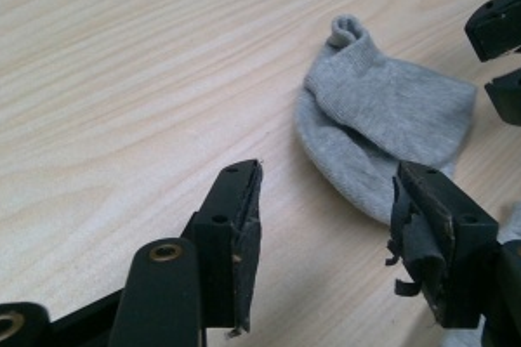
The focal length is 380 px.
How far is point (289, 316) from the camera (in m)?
0.127
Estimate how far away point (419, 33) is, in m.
0.215
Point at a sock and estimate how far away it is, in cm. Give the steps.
Location: (384, 111)
Edges: (305, 84), (453, 168)
Size in the image = √((453 − 305)² + (168 − 84)²) = 170 px
True size ≈ 7.3 cm
Distance from the camera = focal length × true size ÷ size in the image = 380 × 7.3 ÷ 170 = 16.3 cm
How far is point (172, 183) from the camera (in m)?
0.148
